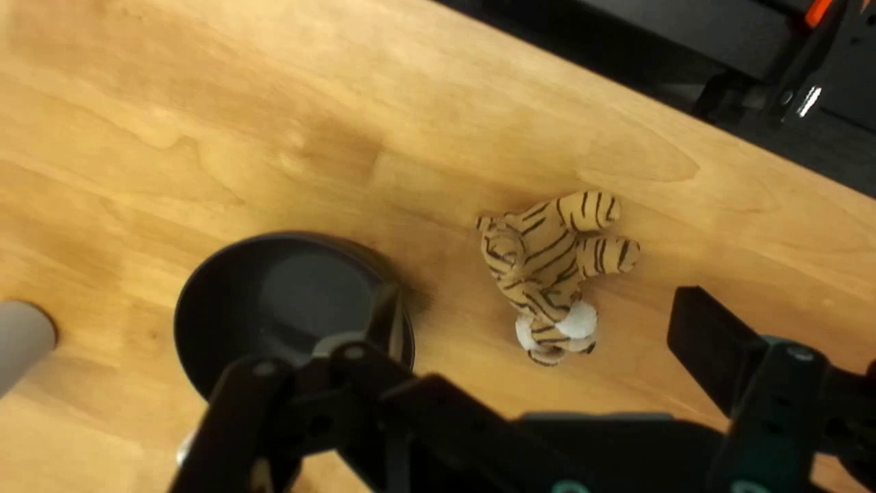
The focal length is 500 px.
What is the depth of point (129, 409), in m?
0.458
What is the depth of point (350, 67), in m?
0.359
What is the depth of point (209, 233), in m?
0.401
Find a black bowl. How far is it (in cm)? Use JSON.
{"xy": [290, 289], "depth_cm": 41.3}
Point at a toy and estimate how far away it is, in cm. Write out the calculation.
Pixel: (545, 250)
Edge pixels: (540, 203), (596, 333)
Apparent size = √((596 − 540)² + (333 − 203)²) = 142 px
True size ≈ 10.2 cm
Distance = focal length × true size ÷ apparent size = 500 × 10.2 ÷ 142 = 35.9 cm
